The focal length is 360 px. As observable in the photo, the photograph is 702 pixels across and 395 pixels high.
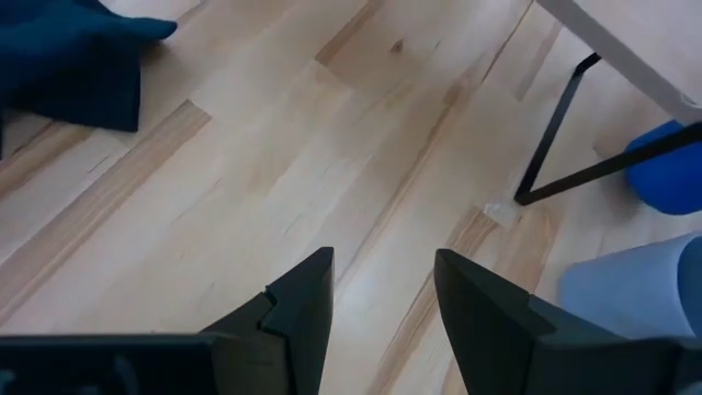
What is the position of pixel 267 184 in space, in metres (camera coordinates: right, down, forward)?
(-0.061, -0.011, 0.251)

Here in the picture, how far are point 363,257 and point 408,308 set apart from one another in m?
0.050

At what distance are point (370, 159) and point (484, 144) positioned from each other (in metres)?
0.107

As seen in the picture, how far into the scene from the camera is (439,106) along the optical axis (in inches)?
12.05

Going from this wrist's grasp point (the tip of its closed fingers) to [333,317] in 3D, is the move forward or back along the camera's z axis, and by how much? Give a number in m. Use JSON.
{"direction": "forward", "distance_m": 0.128}

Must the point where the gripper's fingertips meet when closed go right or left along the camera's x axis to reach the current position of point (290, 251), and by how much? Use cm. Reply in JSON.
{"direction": "left", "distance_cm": 5.4}

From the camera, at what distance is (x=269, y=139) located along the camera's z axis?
10.23 inches

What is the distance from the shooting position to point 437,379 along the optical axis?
9.74 inches

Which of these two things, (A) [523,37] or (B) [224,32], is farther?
(A) [523,37]

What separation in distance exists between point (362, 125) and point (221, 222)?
130mm

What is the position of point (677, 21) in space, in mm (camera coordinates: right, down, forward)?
(163, -90, 177)

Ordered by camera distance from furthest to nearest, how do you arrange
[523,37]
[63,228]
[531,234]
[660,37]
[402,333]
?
[523,37] → [531,234] → [402,333] → [63,228] → [660,37]

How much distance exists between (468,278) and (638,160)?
0.200m

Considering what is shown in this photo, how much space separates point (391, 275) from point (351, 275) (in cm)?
3.0

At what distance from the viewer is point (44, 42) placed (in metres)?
0.191

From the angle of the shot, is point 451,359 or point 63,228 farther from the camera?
point 451,359

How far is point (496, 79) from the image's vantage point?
1.078 ft

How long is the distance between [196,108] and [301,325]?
0.744ft

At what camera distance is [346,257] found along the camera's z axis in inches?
10.04

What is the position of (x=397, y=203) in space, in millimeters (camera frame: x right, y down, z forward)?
(34, 2, 277)

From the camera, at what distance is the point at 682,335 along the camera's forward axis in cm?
20.1

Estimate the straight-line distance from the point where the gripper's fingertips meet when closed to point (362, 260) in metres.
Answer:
0.150

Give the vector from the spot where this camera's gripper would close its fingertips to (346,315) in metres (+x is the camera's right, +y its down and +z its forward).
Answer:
(-0.015, 0.059, 0.131)

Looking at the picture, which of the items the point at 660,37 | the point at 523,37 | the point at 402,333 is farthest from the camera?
the point at 523,37

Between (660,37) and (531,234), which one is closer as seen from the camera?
(660,37)

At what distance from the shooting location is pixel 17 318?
0.189 meters

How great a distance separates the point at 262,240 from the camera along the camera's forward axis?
0.782 ft
